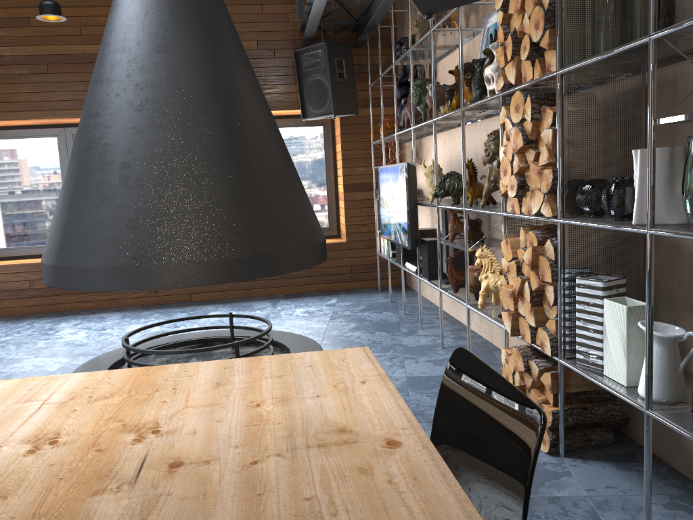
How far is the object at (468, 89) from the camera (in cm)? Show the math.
Opposite edges: (484, 59), (447, 112)
Actual size ~ 39.5 cm
Size in the image = sqrt((484 - 447)**2 + (112 - 59)**2) = 65 px
Focal length ~ 600 px
Distance from the camera = focal length * actual size / size in the image = 600 * 39.5 / 65 = 364.6 cm
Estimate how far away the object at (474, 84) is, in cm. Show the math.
Opposite edges: (474, 59), (475, 101)
Actual size ~ 25.0 cm
Size in the image = sqrt((475 - 474)**2 + (101 - 59)**2) = 42 px
Distance from the camera = focal length * actual size / size in the image = 600 * 25.0 / 42 = 357.1 cm
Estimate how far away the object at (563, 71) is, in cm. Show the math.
Opposite edges: (522, 82), (596, 61)
Actual size ~ 33.1 cm
Size in the image = sqrt((596 - 522)**2 + (82 - 61)**2) = 77 px
Distance from the camera = focal length * actual size / size in the image = 600 * 33.1 / 77 = 257.9 cm
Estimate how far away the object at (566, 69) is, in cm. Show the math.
Opposite edges: (533, 69), (606, 58)
Actual size ~ 30.2 cm
Size in the image = sqrt((606 - 533)**2 + (69 - 58)**2) = 74 px
Distance from the camera = focal length * actual size / size in the image = 600 * 30.2 / 74 = 244.9 cm
